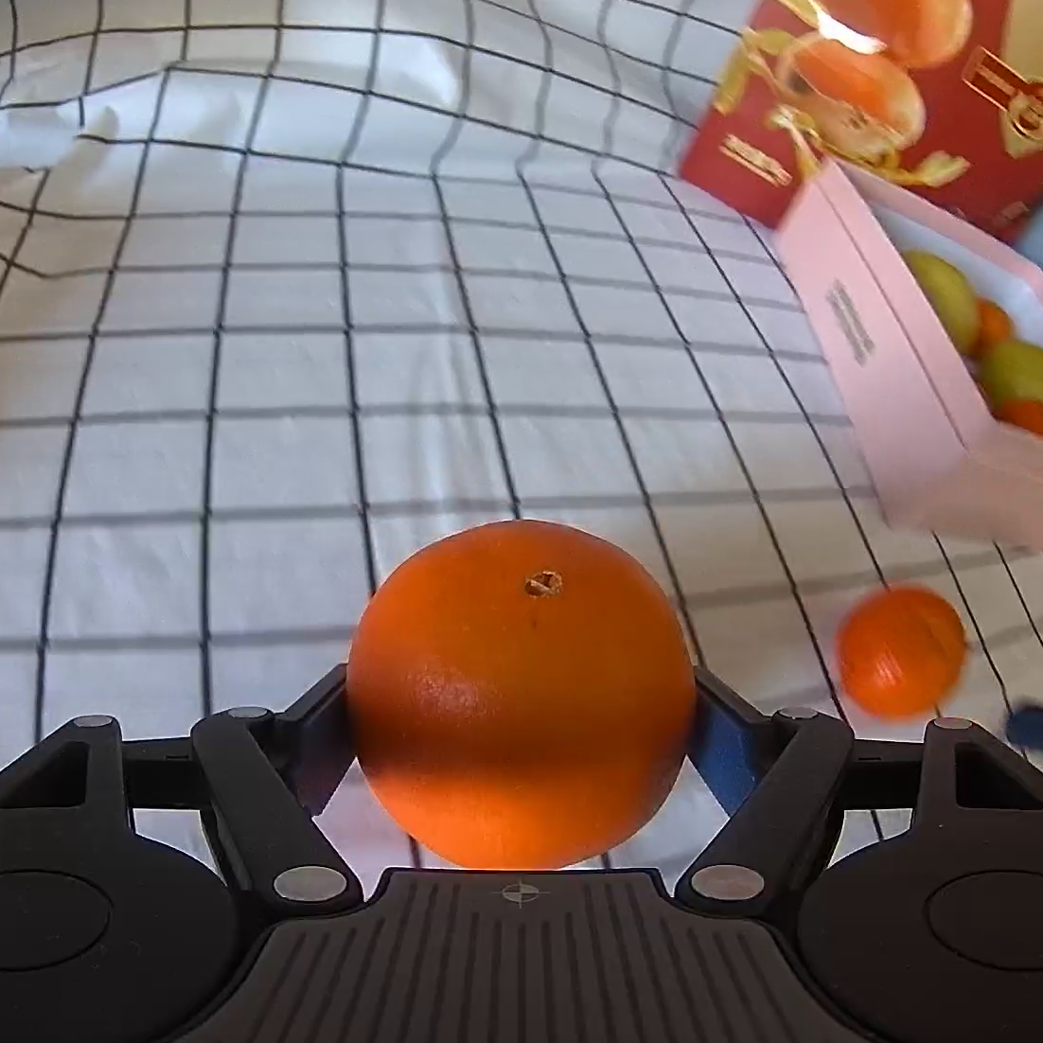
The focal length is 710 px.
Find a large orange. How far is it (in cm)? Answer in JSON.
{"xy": [518, 670], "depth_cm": 11.0}
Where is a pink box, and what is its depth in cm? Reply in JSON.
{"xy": [954, 469], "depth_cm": 23.6}
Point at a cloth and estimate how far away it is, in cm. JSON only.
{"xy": [291, 247], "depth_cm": 26.8}
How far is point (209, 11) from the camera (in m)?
0.25
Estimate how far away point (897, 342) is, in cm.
26.9
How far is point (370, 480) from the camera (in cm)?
21.5
